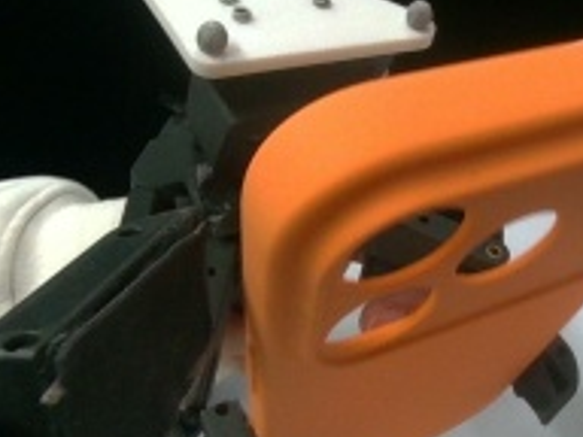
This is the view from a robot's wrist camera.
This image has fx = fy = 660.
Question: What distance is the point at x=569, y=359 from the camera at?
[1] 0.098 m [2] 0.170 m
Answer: [2] 0.170 m

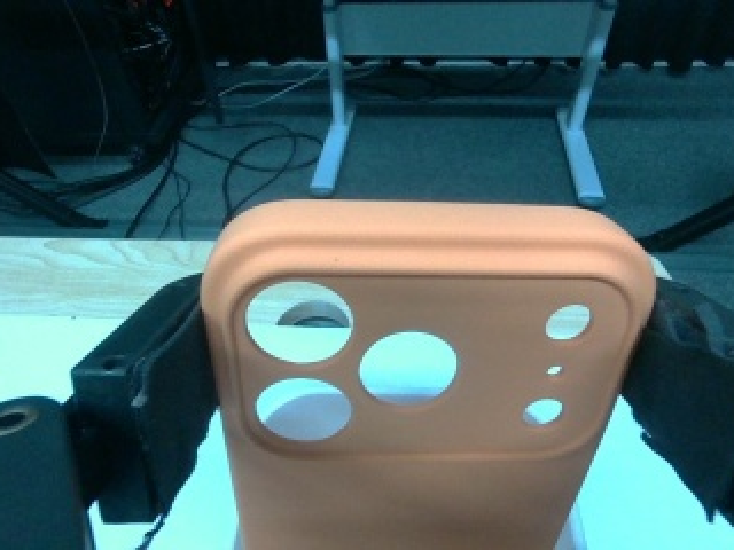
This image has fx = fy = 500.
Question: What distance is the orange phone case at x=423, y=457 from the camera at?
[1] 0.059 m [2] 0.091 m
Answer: [2] 0.091 m

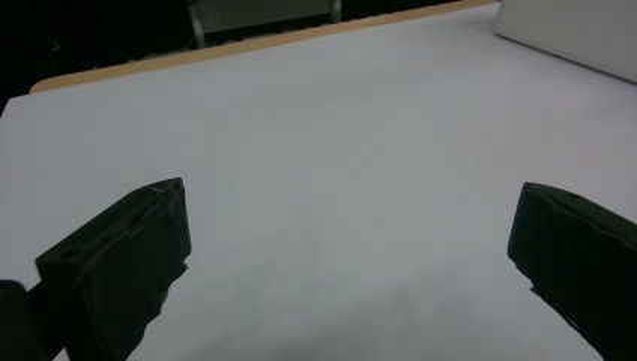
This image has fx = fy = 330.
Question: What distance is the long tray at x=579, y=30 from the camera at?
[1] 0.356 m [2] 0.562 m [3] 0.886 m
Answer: [1] 0.356 m

